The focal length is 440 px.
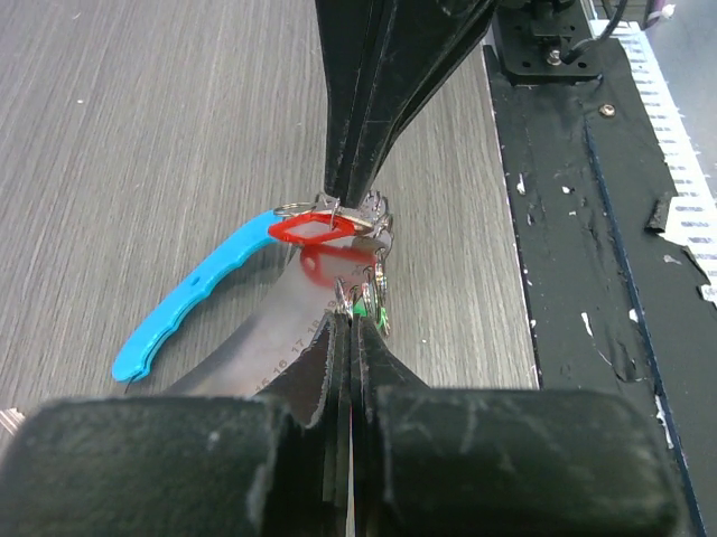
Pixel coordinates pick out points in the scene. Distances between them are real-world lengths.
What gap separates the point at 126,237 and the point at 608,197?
11.54 inches

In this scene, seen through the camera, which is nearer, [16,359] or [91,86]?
[16,359]

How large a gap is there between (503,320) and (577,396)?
8.42 inches

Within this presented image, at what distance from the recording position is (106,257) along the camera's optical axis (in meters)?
0.25

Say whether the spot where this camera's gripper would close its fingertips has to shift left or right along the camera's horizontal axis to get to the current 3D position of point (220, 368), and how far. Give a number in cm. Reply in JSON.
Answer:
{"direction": "left", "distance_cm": 5.1}

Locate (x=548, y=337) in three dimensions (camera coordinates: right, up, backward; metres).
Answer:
(0.101, -0.036, -0.235)

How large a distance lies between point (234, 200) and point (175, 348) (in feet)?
0.31

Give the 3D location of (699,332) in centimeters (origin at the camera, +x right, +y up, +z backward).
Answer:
(18.3, -3.3, -23.3)

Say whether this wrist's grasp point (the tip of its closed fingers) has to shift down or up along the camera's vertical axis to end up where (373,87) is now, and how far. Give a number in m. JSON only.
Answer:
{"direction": "up", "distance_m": 0.066}

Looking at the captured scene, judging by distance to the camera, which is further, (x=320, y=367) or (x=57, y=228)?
(x=57, y=228)

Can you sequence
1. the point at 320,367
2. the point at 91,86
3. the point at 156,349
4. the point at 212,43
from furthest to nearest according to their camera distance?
the point at 212,43 → the point at 91,86 → the point at 156,349 → the point at 320,367

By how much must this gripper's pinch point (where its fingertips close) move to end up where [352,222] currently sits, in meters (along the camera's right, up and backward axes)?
(0.001, 0.036, -0.014)

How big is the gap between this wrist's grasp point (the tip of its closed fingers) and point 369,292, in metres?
0.02

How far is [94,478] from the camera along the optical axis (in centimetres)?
3.0

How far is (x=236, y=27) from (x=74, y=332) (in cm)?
25.4

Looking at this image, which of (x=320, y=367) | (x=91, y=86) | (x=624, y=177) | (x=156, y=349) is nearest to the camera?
(x=320, y=367)

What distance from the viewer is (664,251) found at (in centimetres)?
25.5

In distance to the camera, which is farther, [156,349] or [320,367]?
[156,349]

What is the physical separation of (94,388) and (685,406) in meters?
0.30

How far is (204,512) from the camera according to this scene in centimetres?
2.9

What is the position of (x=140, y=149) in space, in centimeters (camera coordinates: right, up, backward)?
(-14.4, 8.0, -28.7)

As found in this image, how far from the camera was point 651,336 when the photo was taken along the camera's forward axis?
0.23 meters

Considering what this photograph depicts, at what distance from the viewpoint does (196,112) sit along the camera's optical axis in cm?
30.1

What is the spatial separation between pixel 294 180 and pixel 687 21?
1.112 ft

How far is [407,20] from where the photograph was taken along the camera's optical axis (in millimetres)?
98

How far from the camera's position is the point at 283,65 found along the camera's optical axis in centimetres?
32.2

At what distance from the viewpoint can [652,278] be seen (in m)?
0.25
